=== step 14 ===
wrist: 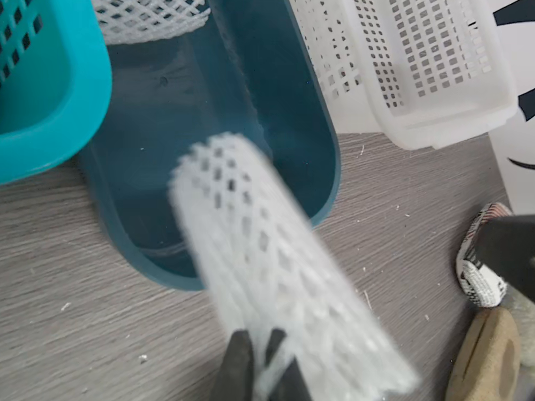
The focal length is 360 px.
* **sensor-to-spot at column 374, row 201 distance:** 0.381 m.
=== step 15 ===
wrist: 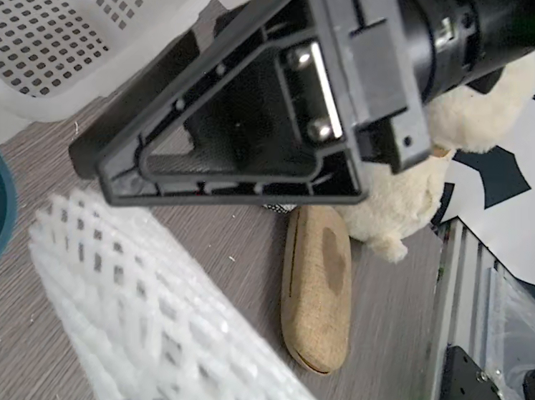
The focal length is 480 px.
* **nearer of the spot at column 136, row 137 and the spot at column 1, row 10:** The spot at column 136, row 137.
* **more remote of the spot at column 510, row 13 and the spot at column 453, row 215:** The spot at column 453, row 215.
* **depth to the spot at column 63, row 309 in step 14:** 0.199 m.
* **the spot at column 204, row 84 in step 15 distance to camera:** 0.140 m.
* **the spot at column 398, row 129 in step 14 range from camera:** 0.235 m.
